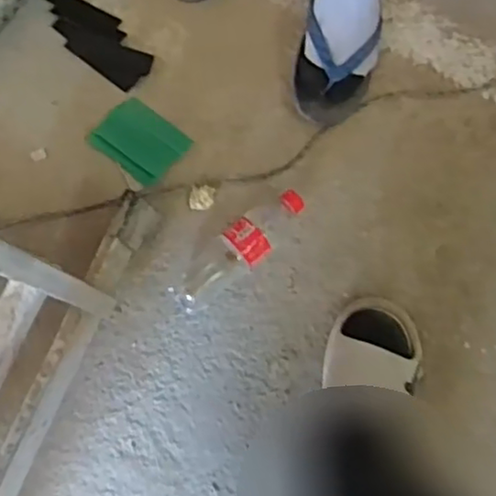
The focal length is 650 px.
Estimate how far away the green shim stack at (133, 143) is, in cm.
80.8
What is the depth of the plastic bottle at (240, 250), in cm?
78.2
